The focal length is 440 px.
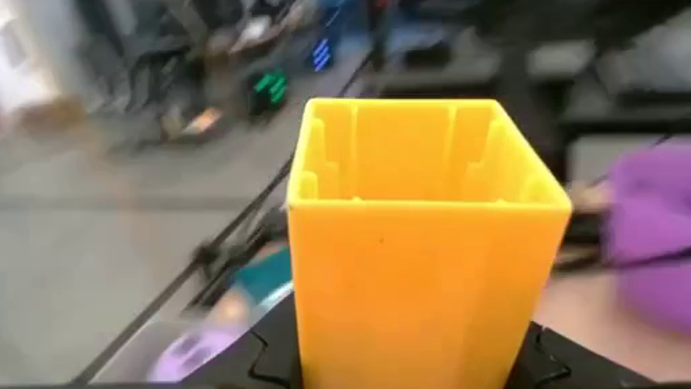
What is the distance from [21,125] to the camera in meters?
5.016

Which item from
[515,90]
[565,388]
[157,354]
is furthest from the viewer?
[515,90]

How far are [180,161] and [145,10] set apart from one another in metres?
1.598

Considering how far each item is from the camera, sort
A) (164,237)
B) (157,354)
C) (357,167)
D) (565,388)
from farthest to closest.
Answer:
(164,237) → (157,354) → (357,167) → (565,388)

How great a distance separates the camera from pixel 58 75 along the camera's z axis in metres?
4.878

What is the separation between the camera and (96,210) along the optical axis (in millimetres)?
3325

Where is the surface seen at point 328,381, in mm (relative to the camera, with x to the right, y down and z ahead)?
(-3, 30, 69)

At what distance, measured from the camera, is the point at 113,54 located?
4.588 m

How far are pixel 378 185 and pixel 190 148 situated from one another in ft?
15.362

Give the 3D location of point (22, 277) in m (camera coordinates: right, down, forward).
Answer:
(-1.950, 0.498, 2.562)

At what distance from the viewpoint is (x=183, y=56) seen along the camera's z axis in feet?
14.982

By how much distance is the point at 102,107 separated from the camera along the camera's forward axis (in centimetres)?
485.2

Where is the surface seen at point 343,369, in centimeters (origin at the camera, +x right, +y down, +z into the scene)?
(0.0, 2.7, 6.7)

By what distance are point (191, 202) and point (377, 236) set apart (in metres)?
3.313

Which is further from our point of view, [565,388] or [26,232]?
[26,232]

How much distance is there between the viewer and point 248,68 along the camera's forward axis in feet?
15.938

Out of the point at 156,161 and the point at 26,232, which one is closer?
the point at 26,232

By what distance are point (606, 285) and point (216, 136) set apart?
14.992 ft

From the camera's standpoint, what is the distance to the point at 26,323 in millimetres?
2119

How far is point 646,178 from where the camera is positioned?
458mm

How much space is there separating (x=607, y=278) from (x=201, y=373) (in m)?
0.533

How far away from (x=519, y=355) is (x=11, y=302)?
2.964 m

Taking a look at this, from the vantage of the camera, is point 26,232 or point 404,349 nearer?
point 404,349
